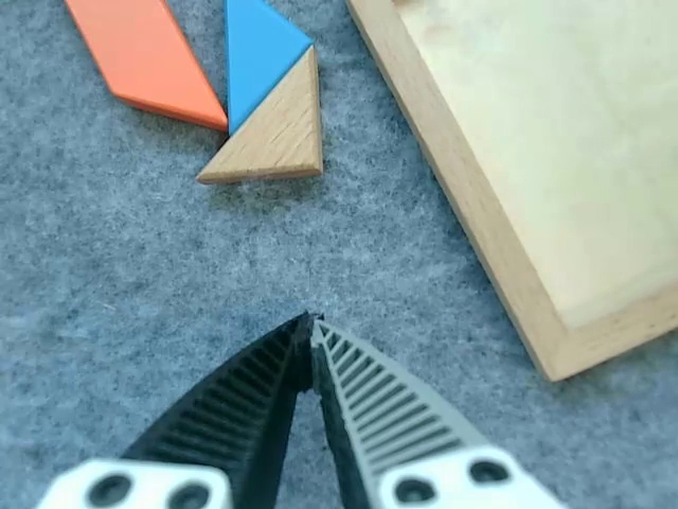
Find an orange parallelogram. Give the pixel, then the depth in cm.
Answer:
(143, 54), 13.2 cm

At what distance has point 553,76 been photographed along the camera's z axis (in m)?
0.128

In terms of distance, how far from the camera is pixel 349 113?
0.135 metres

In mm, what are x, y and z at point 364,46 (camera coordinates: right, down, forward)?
(7, -60, 136)

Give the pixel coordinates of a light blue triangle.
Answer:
[260,48]

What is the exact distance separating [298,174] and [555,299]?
0.076 metres

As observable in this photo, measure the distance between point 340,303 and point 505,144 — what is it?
0.062 m

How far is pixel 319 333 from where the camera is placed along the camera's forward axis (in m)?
0.116

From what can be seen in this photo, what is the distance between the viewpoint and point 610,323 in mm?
116

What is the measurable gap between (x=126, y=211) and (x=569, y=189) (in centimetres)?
12.3

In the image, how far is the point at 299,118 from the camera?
12.7 cm

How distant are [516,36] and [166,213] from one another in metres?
0.109

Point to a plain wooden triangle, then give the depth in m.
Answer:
(274,133), 0.127 m

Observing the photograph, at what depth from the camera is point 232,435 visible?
85 mm

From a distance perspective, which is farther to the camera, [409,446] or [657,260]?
[657,260]

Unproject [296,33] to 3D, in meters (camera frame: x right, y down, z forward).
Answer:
(-0.012, -0.060, 0.129)

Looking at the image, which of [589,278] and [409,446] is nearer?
[409,446]

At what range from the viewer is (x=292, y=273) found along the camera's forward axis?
0.134m

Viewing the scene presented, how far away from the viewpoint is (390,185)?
0.133m

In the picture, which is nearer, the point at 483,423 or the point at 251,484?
the point at 251,484
